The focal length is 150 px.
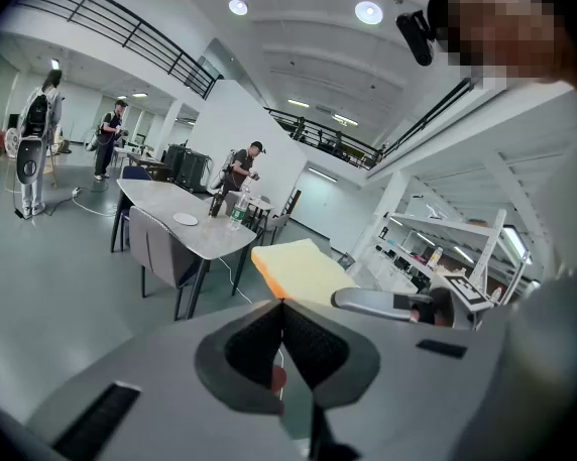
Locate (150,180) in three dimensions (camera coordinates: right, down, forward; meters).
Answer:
(-1.386, -0.503, 1.157)

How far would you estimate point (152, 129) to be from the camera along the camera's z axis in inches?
162.33

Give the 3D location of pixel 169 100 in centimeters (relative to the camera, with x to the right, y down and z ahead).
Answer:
(-337.7, -375.3, 280.0)

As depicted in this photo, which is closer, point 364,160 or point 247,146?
point 247,146

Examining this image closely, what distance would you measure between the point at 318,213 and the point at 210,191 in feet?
12.56

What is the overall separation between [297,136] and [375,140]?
4284mm

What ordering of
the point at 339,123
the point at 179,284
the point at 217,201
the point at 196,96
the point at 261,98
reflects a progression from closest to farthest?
the point at 179,284
the point at 217,201
the point at 196,96
the point at 261,98
the point at 339,123

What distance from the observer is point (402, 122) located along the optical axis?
3507mm

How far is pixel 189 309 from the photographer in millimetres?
741

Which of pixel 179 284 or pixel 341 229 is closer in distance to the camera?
pixel 179 284

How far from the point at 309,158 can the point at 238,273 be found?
4.32 m

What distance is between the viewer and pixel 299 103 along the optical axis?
5.96 meters

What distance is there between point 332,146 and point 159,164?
477.6cm

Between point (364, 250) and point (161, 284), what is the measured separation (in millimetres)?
2845

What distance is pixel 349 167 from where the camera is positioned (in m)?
4.42

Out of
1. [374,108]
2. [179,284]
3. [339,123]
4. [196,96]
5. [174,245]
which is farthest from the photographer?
[339,123]

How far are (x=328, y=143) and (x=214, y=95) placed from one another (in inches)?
156.94

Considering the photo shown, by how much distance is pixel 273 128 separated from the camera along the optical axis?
10.849 feet

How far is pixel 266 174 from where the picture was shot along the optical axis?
3.57 m

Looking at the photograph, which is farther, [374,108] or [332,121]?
[332,121]

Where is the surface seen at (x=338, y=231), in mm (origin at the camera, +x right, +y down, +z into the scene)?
(1922, 46, 5739)

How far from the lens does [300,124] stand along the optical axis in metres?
4.56

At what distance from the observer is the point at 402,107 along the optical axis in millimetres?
3498
